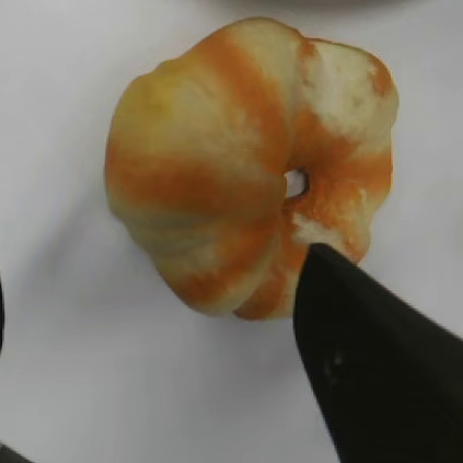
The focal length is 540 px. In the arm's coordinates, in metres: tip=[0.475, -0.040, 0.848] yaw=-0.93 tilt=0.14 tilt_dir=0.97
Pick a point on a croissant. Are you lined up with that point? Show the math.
Croissant: at (244, 168)
Going straight down, the gripper lands at: (156, 246)
Error right in the image ≈ 0.022 m
Error up in the image ≈ 0.024 m
Image right, in the arm's axes = (cos(yaw), sin(yaw)) = (cos(-0.93), sin(-0.93)) = (0.598, -0.802)
Image up, in the arm's axes = (-sin(yaw), cos(yaw)) = (0.802, 0.598)
Move = error right × image right + error up × image up = 0.022 × (0.598, -0.802) + 0.024 × (0.802, 0.598) = (0.032, -0.003) m
Target = tip + move = (0.475, -0.040) + (0.032, -0.003) = (0.507, -0.043) m
Length of the move = √(0.032² + (-0.003)²) = 0.032 m
Lined up (within 0.02 m)? 0.032 ≥ 0.02, so no
